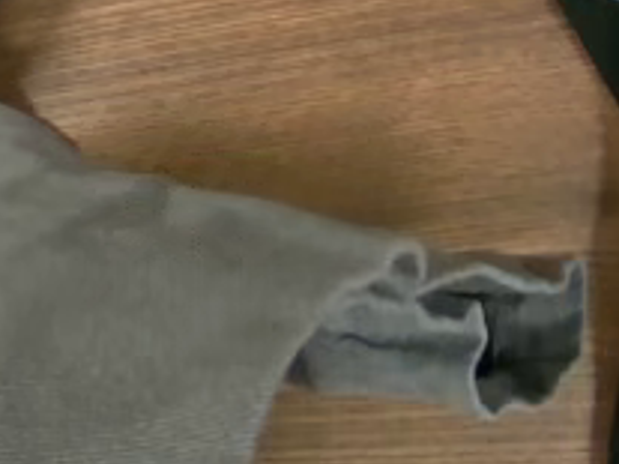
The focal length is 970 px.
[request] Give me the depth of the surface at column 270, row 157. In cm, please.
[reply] The surface at column 270, row 157 sits about 33.3 centimeters away.
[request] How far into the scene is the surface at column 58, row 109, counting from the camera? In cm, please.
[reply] Depth: 33.6 centimeters.
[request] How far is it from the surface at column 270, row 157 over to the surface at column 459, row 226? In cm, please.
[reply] Approximately 6.4 centimeters.
